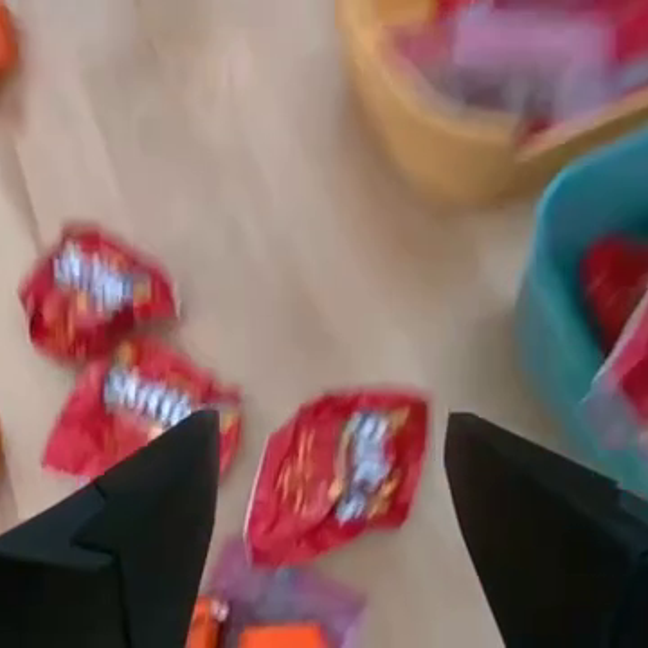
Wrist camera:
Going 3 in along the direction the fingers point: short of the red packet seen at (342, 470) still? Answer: yes
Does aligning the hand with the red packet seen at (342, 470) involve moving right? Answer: yes
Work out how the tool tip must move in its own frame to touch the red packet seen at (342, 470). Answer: right: 0.5 in; down: 3.0 in; forward: 3.9 in
